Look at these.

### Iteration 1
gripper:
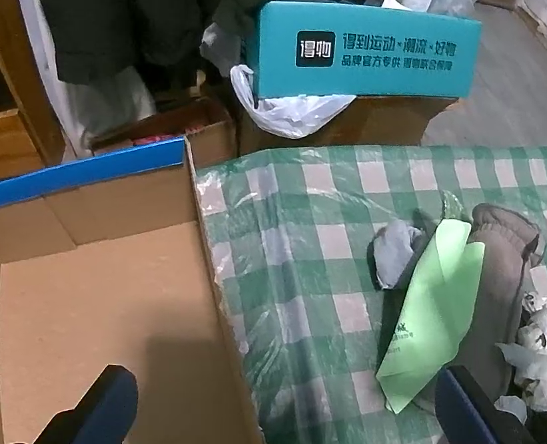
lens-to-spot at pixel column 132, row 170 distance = 297 millimeters

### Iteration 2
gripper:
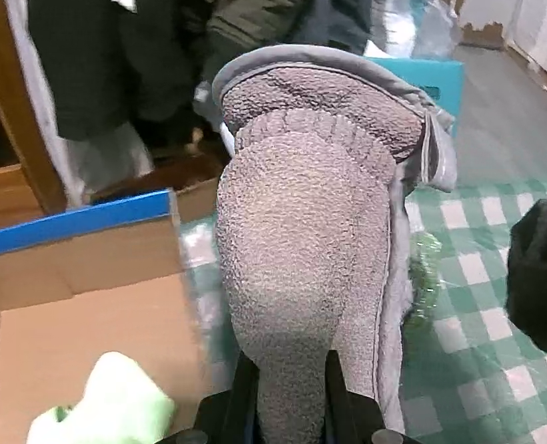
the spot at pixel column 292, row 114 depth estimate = 123 millimeters
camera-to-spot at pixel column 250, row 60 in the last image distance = 126 millimeters

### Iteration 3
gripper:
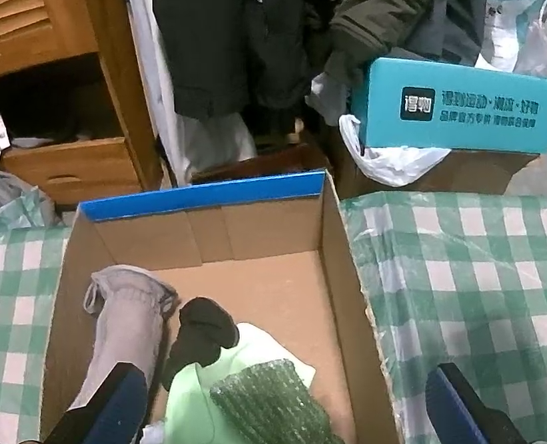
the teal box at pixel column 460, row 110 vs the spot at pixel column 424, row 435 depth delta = 270 millimeters
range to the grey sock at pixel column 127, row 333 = 283 millimeters
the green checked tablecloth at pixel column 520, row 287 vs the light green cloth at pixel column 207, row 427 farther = the green checked tablecloth
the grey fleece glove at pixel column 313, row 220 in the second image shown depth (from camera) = 104 millimeters
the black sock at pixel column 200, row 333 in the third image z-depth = 333 millimeters
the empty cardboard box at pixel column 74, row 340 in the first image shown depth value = 315 millimeters
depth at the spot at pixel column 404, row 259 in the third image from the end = 330 millimeters
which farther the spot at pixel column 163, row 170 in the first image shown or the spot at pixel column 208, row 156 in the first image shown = the spot at pixel column 208, row 156 in the first image shown
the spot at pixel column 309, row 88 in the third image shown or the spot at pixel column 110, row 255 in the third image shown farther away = the spot at pixel column 309, row 88 in the third image shown
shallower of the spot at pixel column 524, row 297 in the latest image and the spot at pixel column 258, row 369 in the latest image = the spot at pixel column 258, row 369 in the latest image
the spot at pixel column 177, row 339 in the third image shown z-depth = 331 millimeters
